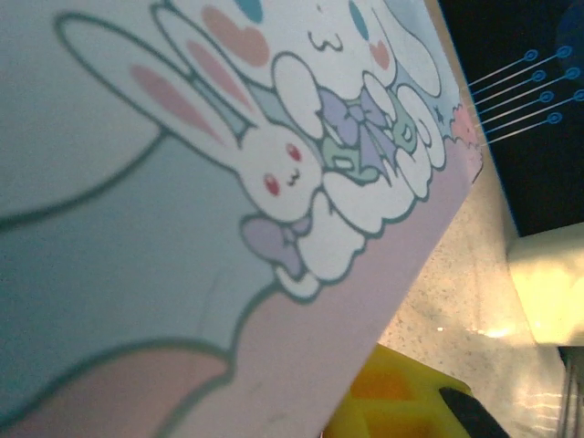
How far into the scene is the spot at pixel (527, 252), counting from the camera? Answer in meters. 0.417
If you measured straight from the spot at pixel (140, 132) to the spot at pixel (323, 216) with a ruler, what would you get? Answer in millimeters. 33
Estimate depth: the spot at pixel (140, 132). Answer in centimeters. 4.5
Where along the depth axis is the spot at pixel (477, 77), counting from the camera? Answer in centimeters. 62.1
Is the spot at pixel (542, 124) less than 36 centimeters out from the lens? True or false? False
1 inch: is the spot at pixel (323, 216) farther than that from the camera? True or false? True
